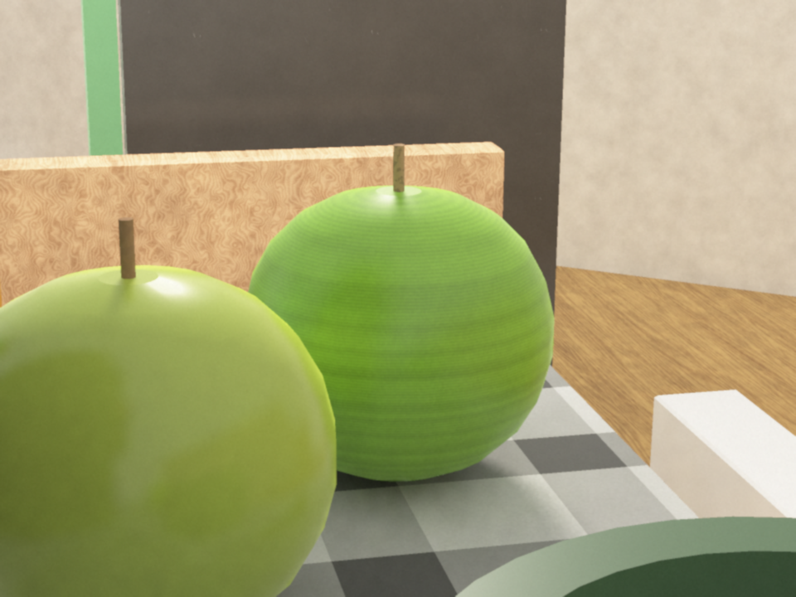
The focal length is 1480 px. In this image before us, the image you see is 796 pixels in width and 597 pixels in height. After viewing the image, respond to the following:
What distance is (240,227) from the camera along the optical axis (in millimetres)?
1560

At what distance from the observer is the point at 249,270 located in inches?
62.01

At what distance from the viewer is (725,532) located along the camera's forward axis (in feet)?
0.647

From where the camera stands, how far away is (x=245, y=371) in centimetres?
23.8

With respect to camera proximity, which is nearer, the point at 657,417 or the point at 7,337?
the point at 7,337

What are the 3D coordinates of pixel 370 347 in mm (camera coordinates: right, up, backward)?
(-6, -10, -298)

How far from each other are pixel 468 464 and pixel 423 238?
0.053 metres

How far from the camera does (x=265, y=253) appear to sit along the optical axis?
323mm

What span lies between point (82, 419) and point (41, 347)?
0.051ft

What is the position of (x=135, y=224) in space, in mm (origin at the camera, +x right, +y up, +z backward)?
(-272, 77, -1534)

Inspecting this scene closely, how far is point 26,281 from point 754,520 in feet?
4.575

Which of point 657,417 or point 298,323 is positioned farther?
point 657,417

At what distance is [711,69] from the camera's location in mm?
3655

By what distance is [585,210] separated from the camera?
3.895m

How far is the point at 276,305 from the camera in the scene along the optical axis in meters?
0.308

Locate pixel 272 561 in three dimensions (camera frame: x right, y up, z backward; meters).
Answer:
(-0.021, -0.043, -0.243)

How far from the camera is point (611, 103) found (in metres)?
3.789

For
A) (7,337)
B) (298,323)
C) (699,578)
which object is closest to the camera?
(699,578)

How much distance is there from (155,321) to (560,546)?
0.080 m

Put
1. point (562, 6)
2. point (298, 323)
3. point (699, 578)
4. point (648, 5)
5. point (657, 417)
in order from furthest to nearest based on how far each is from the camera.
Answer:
point (648, 5) → point (657, 417) → point (562, 6) → point (298, 323) → point (699, 578)

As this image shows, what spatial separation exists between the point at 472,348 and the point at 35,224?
127.4cm

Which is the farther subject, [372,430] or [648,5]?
[648,5]
